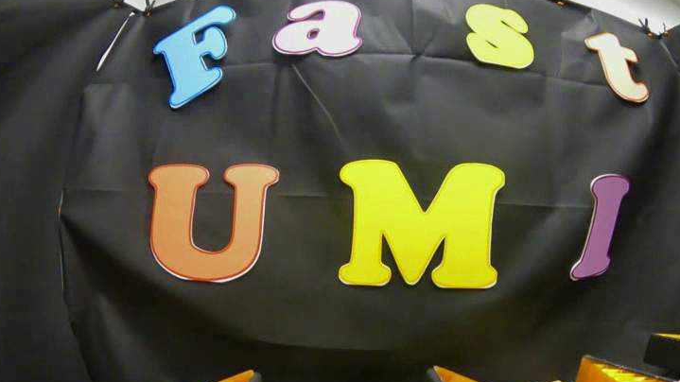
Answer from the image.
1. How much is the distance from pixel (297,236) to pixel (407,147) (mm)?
About 266 mm apart.
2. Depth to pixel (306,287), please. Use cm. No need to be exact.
That's 51 cm.
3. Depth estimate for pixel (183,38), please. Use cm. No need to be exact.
I'd estimate 53 cm.
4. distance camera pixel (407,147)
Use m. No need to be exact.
About 0.53 m from the camera.
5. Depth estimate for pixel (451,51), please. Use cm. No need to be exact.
Somewhere near 53 cm.
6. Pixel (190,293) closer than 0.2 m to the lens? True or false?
False
